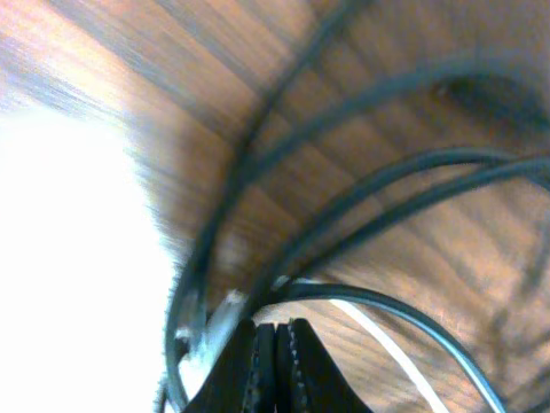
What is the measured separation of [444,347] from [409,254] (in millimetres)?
39

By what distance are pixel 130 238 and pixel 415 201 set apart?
3.18 inches

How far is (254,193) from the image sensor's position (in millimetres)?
100

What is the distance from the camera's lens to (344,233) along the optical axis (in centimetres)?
10.8

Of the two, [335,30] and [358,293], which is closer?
[335,30]

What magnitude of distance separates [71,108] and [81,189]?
20mm

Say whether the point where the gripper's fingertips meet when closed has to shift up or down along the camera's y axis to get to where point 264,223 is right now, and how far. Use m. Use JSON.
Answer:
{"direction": "up", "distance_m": 0.029}

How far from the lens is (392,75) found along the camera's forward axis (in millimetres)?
97

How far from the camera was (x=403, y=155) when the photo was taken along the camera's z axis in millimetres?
104

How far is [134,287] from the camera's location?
103mm

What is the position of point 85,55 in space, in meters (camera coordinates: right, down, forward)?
(-0.044, -0.035, 0.085)

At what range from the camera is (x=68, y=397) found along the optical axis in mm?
110

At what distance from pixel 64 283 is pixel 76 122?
4.4cm

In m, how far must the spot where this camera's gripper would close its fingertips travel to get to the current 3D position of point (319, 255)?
0.028

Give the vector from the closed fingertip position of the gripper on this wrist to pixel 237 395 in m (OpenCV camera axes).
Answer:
(-0.004, -0.004, -0.036)

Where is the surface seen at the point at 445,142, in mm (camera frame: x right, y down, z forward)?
(48, -18, 105)

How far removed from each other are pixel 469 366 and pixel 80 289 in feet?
0.422

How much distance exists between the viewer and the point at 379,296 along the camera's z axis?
116mm

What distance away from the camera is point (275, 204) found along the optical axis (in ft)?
0.336

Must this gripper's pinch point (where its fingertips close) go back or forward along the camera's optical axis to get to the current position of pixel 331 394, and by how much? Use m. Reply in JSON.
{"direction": "back", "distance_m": 0.038}

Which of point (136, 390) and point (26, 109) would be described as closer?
point (26, 109)

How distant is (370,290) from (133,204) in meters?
0.074

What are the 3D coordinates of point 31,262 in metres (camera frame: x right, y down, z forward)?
(-0.064, 0.015, 0.097)

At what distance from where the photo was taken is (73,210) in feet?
0.310
